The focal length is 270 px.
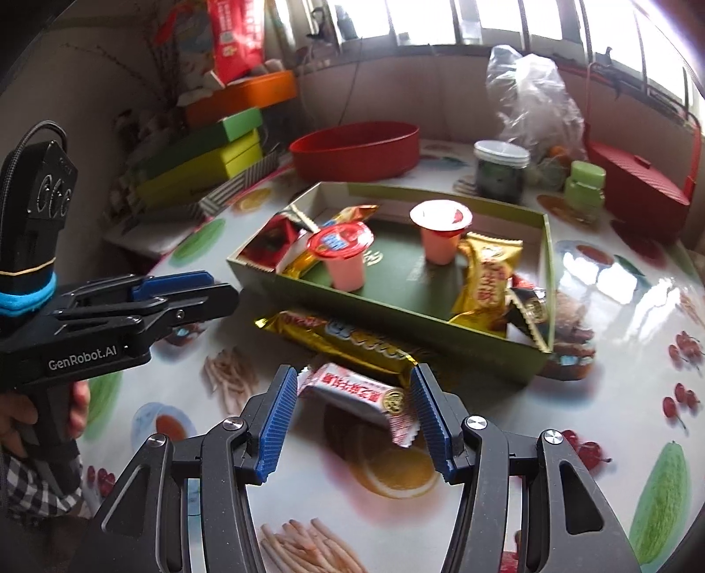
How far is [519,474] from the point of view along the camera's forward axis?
61 millimetres

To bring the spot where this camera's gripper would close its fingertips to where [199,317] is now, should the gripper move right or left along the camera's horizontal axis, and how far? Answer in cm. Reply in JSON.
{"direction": "left", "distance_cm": 8.1}

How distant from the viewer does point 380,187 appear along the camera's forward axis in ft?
0.849

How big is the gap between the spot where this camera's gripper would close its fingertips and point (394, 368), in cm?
2.3

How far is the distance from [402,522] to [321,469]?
0.052m

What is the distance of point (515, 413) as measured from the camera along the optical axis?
0.404 ft

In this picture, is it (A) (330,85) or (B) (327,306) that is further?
(A) (330,85)

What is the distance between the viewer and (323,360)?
0.159 meters

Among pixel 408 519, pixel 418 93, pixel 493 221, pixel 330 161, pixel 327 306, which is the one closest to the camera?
pixel 408 519

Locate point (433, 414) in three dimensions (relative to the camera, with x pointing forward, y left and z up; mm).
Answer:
(82, -28, -38)

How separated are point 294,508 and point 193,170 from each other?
53.0 cm

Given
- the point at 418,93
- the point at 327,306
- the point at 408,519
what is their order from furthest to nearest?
1. the point at 418,93
2. the point at 327,306
3. the point at 408,519

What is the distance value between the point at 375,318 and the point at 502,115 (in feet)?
1.286

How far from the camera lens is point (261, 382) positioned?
0.170 m

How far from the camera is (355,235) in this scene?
188mm

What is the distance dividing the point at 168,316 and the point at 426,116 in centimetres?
58.9

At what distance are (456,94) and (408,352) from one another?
1.771 feet

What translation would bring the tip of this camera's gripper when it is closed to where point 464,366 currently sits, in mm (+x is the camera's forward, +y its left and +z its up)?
(19, -66, -3)

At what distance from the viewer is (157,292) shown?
14.8cm

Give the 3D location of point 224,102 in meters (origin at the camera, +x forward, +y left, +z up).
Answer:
(0.423, 0.276, 0.428)

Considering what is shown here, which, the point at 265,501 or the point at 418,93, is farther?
the point at 418,93

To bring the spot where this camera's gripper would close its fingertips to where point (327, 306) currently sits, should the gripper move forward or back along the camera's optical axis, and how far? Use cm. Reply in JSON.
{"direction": "forward", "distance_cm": 4.6}

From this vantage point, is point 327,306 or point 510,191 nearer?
point 327,306

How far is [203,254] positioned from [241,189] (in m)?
0.208

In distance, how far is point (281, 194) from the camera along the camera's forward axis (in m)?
0.379

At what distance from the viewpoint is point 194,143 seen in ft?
1.183

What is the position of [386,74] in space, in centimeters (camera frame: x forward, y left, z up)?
(43.1, -7.5, 48.7)
